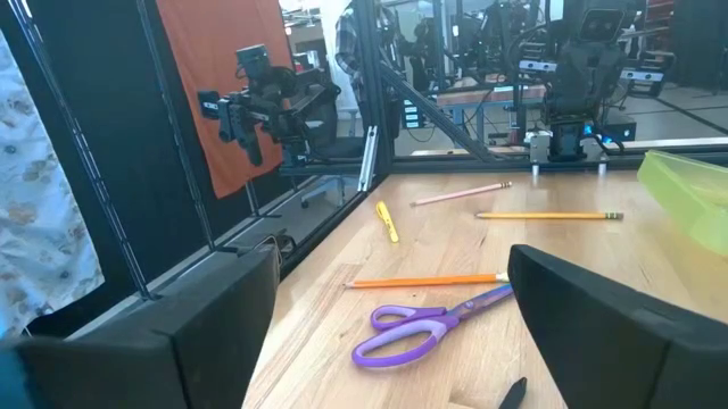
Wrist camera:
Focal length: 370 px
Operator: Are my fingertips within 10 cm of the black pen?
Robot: no
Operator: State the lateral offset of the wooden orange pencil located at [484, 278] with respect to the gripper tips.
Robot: right by 12.1 cm
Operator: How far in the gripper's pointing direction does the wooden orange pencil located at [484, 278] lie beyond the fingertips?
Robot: 25.3 cm
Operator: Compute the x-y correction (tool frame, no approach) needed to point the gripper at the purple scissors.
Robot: right by 4.6 cm, down by 16.8 cm
